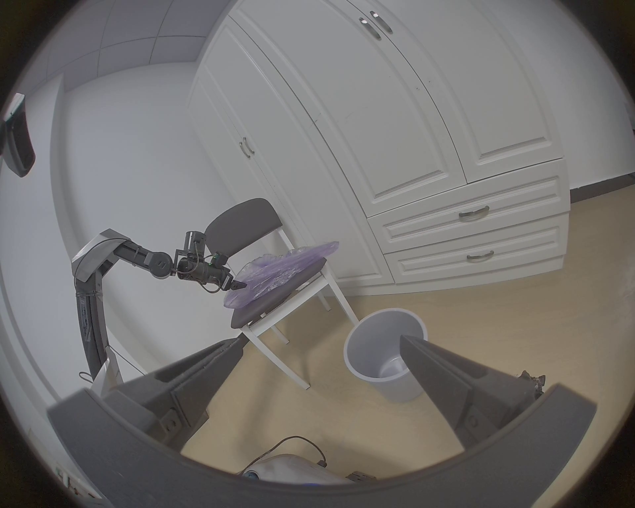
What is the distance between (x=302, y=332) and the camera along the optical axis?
98.0 centimetres

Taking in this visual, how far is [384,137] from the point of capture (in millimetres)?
484

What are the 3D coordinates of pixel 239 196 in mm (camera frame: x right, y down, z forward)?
(-521, -386, 1063)

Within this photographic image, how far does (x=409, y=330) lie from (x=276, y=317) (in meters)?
0.420

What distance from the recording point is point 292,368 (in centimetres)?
75.8

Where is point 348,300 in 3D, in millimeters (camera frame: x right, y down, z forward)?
(193, 285, 1035)

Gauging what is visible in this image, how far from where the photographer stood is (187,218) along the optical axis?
3.128ft

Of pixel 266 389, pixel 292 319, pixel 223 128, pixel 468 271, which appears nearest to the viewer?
pixel 468 271

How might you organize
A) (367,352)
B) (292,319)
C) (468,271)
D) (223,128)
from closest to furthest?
(367,352)
(468,271)
(223,128)
(292,319)

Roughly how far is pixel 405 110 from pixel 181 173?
1.319 m

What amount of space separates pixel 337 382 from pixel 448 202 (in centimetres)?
78.1

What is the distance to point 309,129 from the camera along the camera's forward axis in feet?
1.936

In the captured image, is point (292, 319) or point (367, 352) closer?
point (367, 352)

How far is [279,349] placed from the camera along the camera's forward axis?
0.933m

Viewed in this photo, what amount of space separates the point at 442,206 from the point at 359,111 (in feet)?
1.421

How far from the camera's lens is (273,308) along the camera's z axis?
539 millimetres

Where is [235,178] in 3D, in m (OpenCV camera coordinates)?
(-0.516, -0.483, 0.977)

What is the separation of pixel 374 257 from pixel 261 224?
1.892 feet

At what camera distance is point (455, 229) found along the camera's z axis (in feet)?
1.680

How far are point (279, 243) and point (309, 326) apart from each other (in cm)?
55.8

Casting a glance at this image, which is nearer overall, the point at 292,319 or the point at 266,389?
the point at 266,389

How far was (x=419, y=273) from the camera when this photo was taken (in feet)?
2.300

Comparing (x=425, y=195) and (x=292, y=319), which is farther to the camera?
(x=292, y=319)
